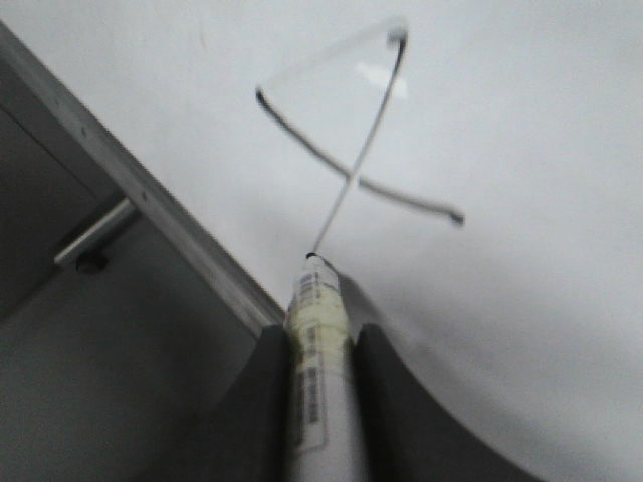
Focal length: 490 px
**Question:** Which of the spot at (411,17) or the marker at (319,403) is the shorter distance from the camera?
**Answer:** Checking the spot at (411,17) against the marker at (319,403), the one with less depth is the marker at (319,403).

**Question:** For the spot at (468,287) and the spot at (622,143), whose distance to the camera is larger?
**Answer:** In this photo, of the spot at (468,287) and the spot at (622,143), the more distant one is the spot at (468,287).

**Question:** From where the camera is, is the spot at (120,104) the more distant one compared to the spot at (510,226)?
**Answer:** Yes.

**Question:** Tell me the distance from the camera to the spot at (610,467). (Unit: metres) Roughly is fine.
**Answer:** Looking through the camera, the spot at (610,467) is about 0.14 m away.

